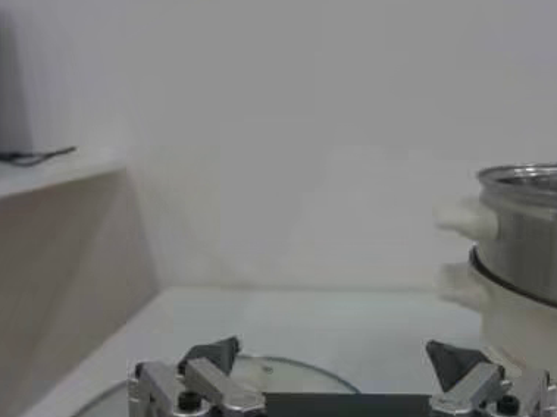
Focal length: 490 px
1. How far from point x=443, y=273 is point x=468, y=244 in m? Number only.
0.318
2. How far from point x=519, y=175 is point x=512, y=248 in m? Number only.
0.161
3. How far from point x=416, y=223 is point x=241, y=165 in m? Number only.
0.283
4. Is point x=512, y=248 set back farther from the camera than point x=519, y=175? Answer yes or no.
no
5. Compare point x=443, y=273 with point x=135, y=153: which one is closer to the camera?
point x=443, y=273
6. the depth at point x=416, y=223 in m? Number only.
0.722
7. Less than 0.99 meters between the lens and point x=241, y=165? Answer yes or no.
yes
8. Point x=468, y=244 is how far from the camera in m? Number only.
0.713
